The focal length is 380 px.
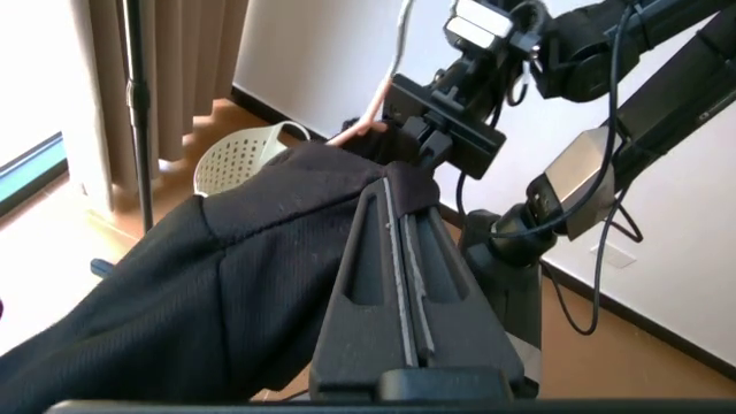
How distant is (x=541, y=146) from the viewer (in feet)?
4.900

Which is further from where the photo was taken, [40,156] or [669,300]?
[669,300]

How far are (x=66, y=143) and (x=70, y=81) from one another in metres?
0.241

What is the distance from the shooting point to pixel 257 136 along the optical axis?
4.257ft

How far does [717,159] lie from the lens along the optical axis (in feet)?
4.294

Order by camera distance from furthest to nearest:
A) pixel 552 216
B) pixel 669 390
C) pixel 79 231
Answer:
1. pixel 669 390
2. pixel 79 231
3. pixel 552 216

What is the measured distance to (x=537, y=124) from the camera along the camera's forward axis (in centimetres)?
144.2

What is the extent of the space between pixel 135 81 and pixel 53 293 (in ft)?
2.874

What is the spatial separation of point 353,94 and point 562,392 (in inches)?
59.31

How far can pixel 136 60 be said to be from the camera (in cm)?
53.7

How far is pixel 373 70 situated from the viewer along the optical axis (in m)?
1.508

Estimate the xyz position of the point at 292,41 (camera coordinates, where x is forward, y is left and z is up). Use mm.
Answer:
(1536, 295, 680)

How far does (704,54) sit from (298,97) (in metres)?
1.514

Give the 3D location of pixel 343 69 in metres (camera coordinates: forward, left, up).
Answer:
(1.545, 0.087, 0.568)

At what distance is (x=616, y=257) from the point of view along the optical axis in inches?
66.80

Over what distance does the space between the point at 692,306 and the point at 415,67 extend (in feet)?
5.594

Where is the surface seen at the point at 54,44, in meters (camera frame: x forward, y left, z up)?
(0.821, 0.687, 0.360)

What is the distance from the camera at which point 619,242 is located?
1.636 meters

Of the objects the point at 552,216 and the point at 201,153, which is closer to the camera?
the point at 552,216

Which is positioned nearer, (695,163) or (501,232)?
(501,232)

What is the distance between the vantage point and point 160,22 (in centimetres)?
92.7

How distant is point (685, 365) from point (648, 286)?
0.539 meters

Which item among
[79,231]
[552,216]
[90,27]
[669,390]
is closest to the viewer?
[552,216]
